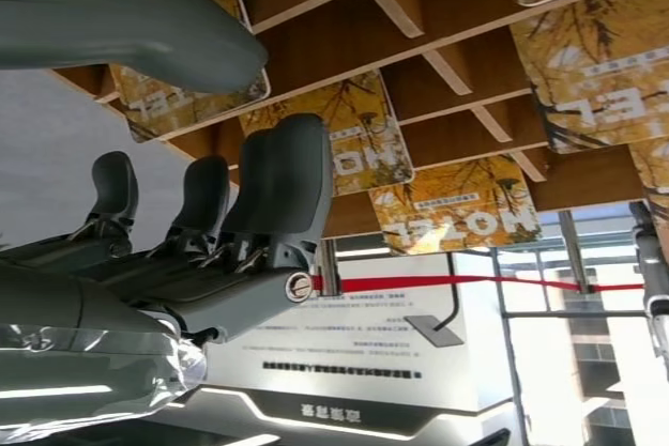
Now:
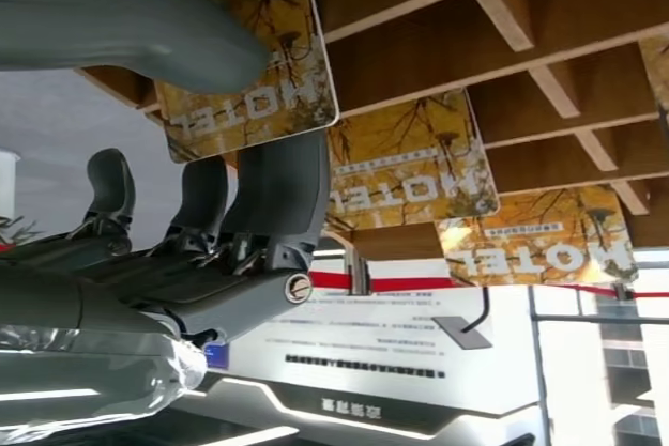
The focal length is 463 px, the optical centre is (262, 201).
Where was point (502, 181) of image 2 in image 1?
[421, 155]
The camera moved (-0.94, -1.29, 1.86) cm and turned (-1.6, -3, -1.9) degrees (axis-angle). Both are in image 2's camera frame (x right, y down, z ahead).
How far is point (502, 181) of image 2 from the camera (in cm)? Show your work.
Same point in image 1: (421, 155)
Lens distortion: small
Without the rotation = (421, 155) rotated by (1.6, 3, 1.9) degrees = (451, 147)
Shift in x = 451 - 502 = -51 px
Pixels from centre = 451 - 262 = 189 px
Depth = (focal length * move right - pixels from centre * move ahead) / shift = (463 * (-0.94) - 189 * 1.86) / (-51) = (-435.22 - 351.54) / (-51) = -786.76 / (-51) = 15.4 cm
